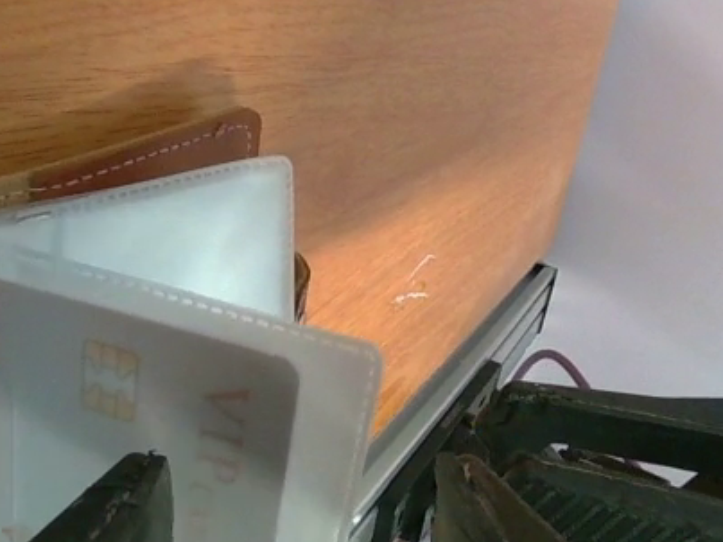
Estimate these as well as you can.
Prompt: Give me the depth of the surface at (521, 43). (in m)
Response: 0.356

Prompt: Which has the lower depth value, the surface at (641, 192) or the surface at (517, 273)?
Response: surface at (517, 273)

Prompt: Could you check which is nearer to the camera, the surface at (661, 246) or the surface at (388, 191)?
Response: surface at (388, 191)

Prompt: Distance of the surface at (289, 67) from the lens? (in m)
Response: 0.171

